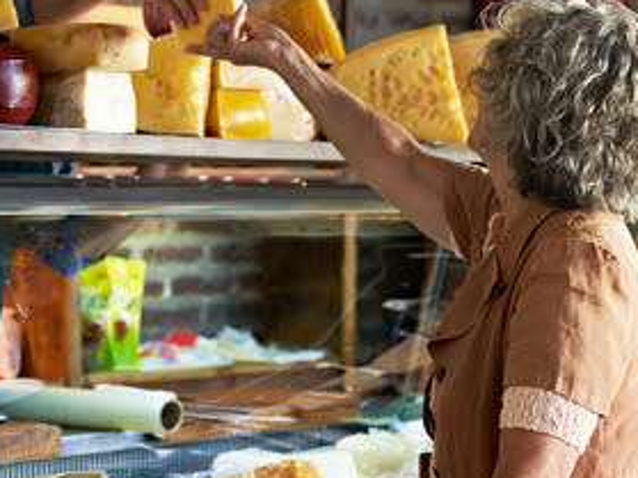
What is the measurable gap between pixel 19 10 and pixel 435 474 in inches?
57.1

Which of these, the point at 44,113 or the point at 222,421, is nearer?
the point at 44,113

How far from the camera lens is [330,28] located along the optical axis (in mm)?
2621

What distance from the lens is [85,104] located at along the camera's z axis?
2.29m

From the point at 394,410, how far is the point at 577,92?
143cm

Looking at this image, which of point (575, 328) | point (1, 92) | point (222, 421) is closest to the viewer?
point (575, 328)

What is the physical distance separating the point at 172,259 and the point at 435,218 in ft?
2.03

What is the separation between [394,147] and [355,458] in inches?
28.8

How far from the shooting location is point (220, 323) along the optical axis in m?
3.20

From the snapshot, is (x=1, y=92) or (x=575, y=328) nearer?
(x=575, y=328)

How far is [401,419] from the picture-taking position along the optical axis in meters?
3.13

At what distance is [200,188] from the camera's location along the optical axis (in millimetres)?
2610

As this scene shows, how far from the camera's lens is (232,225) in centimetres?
295

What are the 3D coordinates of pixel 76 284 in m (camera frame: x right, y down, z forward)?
(-0.38, 0.07, 2.74)

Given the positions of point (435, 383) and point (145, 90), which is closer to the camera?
point (435, 383)

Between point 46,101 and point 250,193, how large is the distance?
438 millimetres

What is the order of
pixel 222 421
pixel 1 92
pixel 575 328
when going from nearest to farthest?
pixel 575 328 < pixel 1 92 < pixel 222 421

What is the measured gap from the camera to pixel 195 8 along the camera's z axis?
2475mm

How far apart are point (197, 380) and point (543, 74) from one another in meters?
1.45

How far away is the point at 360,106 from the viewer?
94.2 inches

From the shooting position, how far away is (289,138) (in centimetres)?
263

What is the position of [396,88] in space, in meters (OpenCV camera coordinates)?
(0.12, -0.23, 2.73)

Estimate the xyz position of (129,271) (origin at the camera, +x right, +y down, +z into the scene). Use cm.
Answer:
(-33, 6, 309)
